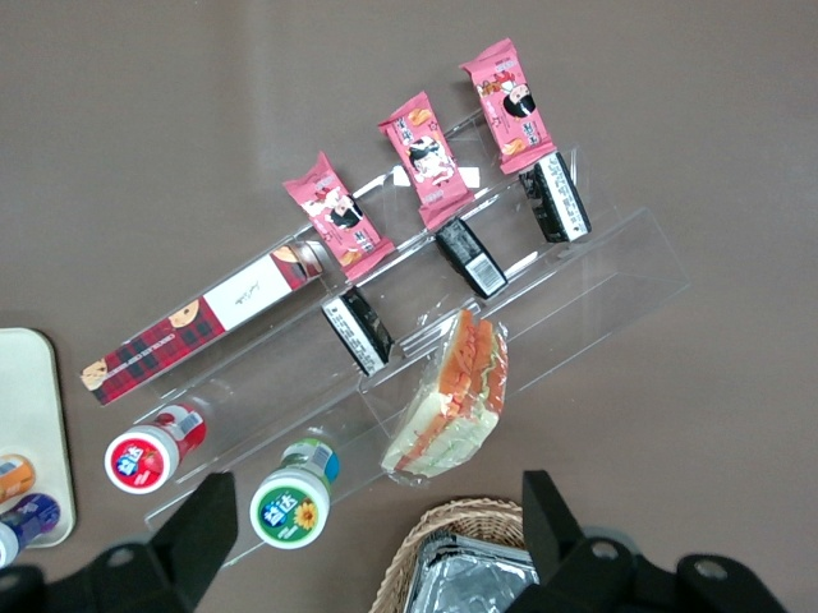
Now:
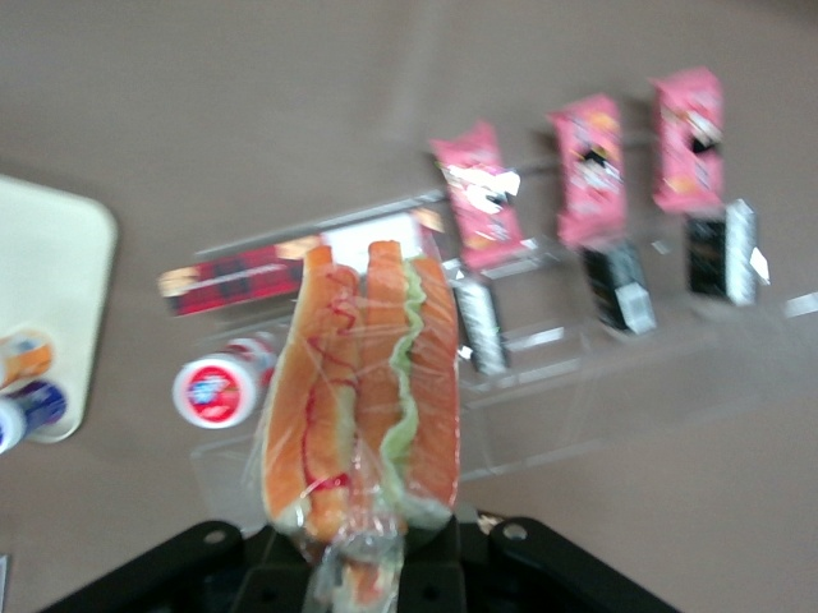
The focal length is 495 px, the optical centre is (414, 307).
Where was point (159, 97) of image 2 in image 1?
[52, 220]
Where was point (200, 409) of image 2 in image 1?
[132, 479]
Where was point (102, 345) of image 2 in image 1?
[73, 447]
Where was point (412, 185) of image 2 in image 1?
[292, 223]
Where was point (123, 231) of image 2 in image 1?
[56, 344]
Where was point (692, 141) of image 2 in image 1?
[511, 106]
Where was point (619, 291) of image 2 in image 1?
[469, 266]
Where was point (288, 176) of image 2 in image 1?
[182, 252]
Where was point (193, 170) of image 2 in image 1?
[101, 272]
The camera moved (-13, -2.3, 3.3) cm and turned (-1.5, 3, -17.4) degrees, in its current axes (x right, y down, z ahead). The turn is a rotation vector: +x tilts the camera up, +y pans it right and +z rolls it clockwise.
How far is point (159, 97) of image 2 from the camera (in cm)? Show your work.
In image 1: (52, 220)
Lens distortion: small
Corrected for the turn = (52, 220) rotated by (1.5, -3, 17.4) degrees = (55, 90)
Disparity in x = 55 - 159 = -104 px
Pixels from centre = 55 - 414 = -359 px
Depth = (focal length * move right - pixels from centre * move ahead) / disparity = (495 * (-13) - (-359) * 3.3) / (-104) = (-6435 - (-1184.7)) / (-104) = -5250.3 / (-104) = 50.5 cm
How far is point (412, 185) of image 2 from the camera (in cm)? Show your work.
In image 1: (292, 223)
Lens distortion: small
Corrected for the turn = (292, 223) rotated by (1.5, -3, 17.4) degrees = (297, 171)
Disparity in x = 297 - 412 = -115 px
Pixels from centre = 297 - 414 = -117 px
Depth = (focal length * move right - pixels from centre * move ahead) / disparity = (495 * (-13) - (-117) * 3.3) / (-115) = (-6435 - (-386.1)) / (-115) = -6048.9 / (-115) = 52.6 cm
